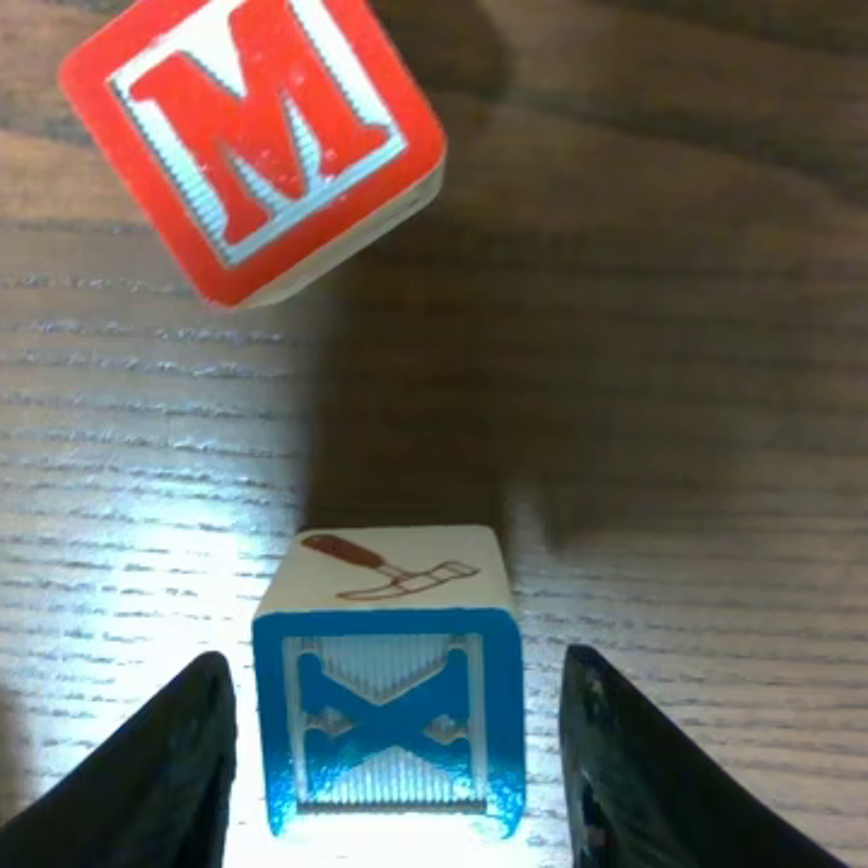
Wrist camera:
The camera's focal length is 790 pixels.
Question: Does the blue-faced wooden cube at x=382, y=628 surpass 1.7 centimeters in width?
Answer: yes

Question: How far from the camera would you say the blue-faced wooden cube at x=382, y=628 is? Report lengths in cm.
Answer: The depth is 8.4 centimeters.

